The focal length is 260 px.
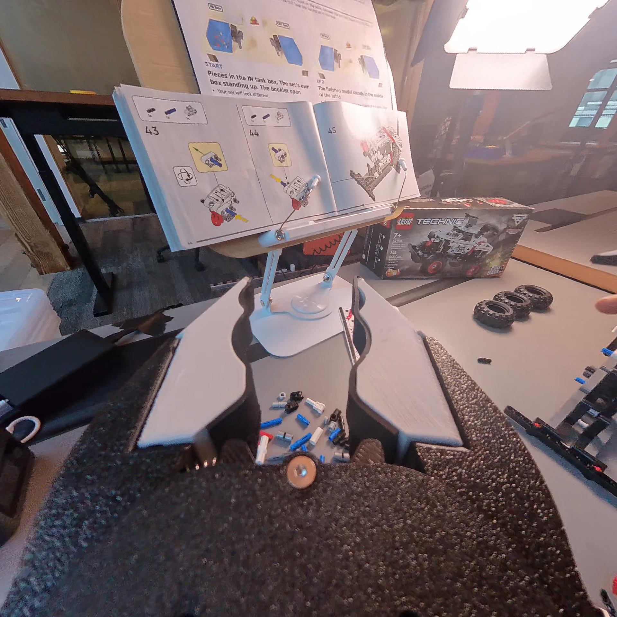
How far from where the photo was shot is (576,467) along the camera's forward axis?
244mm

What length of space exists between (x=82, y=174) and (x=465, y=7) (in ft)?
12.50

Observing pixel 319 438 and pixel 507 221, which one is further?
pixel 507 221

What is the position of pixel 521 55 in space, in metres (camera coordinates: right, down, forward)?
(0.391, -0.466, 0.477)

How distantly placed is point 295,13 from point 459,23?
345mm

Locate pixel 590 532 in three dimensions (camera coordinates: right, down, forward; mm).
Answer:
(224, 178, 205)

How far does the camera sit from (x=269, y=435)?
0.26 m

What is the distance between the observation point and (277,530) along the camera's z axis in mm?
44

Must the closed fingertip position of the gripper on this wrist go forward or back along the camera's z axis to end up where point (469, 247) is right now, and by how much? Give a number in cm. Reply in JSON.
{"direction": "forward", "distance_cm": 35.5}

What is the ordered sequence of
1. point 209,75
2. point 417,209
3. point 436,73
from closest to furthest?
point 209,75 → point 417,209 → point 436,73

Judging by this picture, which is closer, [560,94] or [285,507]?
[285,507]

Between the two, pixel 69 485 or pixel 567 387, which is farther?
pixel 567 387

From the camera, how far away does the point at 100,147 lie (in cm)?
357.0

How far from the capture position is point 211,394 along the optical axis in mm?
72

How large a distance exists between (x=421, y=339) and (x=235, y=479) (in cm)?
7.3

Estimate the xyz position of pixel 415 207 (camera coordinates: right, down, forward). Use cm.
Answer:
(19.5, -18.4, 47.0)

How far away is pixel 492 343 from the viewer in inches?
15.17

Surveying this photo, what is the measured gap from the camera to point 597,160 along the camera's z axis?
59.48 inches

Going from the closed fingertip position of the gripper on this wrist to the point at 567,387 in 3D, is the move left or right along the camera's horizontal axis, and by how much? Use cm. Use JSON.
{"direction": "right", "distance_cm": 32.2}

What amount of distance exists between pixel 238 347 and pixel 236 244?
0.20 m

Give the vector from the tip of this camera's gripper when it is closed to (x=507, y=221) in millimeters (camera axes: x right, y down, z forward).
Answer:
(370, -148, 329)

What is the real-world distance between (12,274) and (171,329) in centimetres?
246.1

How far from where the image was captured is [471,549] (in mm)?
43

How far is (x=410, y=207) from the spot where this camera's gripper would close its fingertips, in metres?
0.40

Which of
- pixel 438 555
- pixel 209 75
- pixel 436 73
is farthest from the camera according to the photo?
pixel 436 73

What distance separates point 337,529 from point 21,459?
12.51 inches

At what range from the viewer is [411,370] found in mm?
80
